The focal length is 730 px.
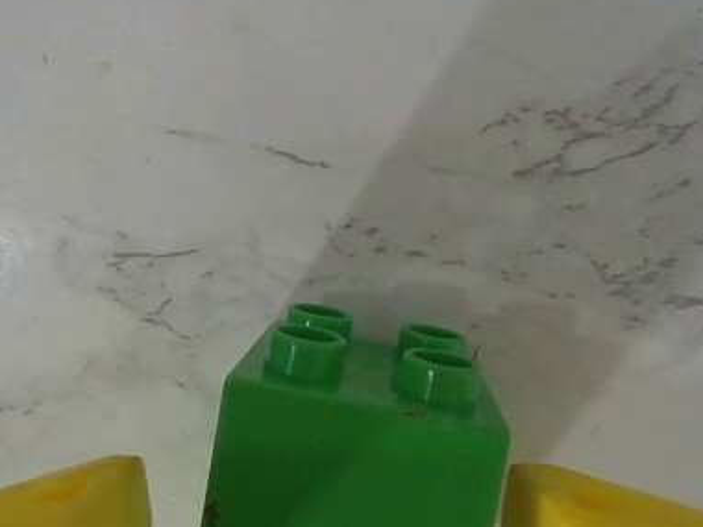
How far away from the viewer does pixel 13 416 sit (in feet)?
0.38

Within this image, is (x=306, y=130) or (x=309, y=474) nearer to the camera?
(x=309, y=474)

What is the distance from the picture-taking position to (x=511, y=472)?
0.09 m

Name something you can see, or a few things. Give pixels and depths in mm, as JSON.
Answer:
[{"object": "green lego", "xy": [352, 500], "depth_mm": 80}]

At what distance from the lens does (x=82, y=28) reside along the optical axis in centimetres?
10.8

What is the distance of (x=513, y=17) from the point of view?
10.5 centimetres

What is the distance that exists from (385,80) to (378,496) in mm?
58

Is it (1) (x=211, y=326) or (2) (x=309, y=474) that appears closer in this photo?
(2) (x=309, y=474)

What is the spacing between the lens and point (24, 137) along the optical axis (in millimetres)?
110

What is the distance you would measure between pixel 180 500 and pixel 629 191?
0.08 metres

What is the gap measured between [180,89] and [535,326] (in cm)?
6.4

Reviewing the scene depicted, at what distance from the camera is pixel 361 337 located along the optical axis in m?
0.11

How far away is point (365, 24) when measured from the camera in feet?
0.35

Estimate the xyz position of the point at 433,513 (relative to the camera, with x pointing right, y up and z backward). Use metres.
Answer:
(0.009, -0.027, -0.080)

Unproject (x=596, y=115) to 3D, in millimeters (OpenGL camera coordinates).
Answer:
(35, 22, -106)

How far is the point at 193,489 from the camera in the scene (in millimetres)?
115

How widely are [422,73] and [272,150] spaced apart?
2.5 centimetres
